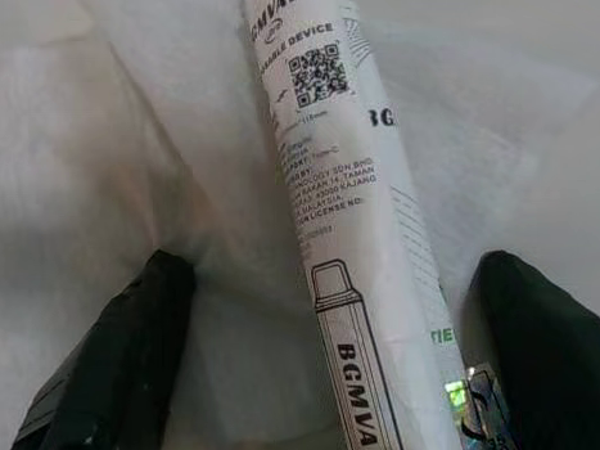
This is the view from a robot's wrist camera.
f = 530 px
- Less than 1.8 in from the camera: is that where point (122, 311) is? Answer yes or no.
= no
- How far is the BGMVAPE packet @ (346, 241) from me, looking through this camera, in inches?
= 3.2
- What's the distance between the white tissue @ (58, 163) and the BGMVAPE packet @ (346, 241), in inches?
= 2.3
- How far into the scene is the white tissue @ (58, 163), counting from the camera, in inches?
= 4.0
